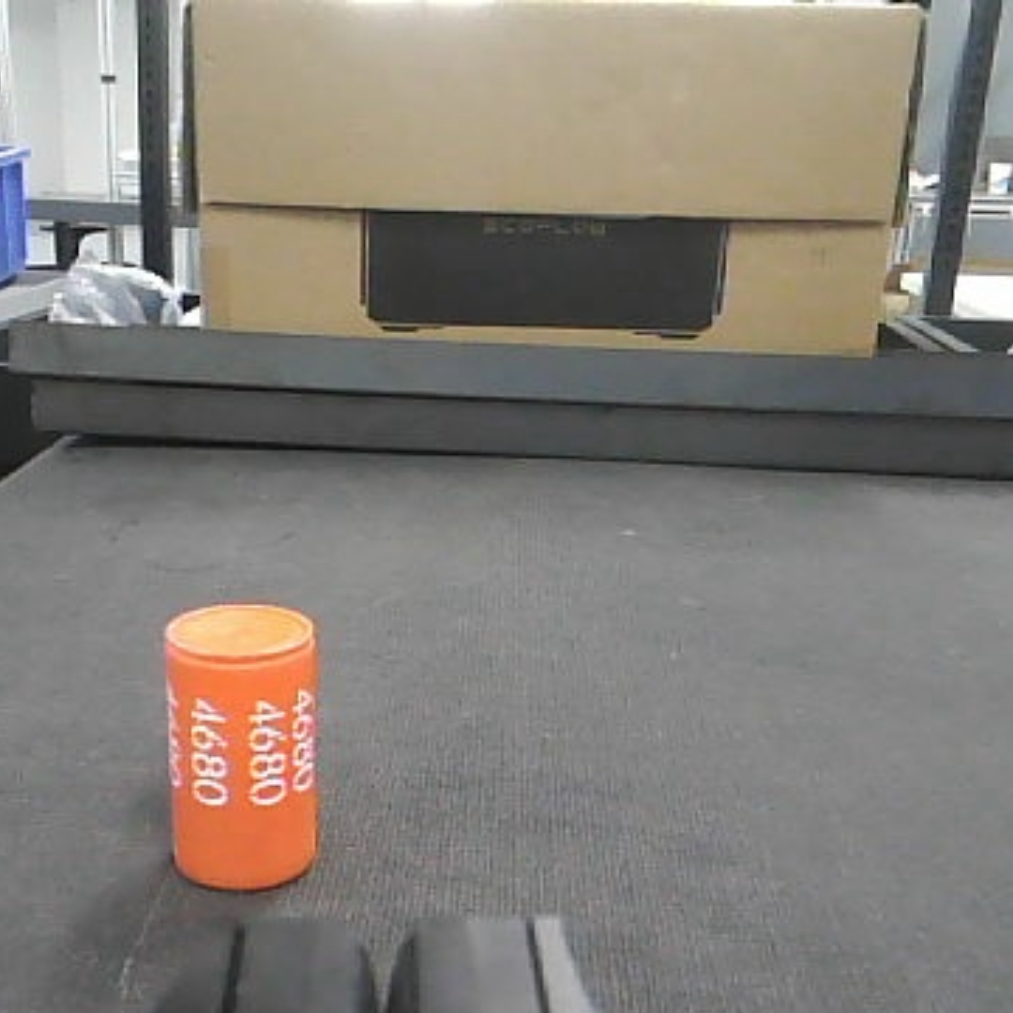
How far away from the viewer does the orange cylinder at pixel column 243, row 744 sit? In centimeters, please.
41.6 centimeters or so.

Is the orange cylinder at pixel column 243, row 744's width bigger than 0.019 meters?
Yes.

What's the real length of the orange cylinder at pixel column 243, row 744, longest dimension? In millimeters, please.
It comes to about 89 millimeters.

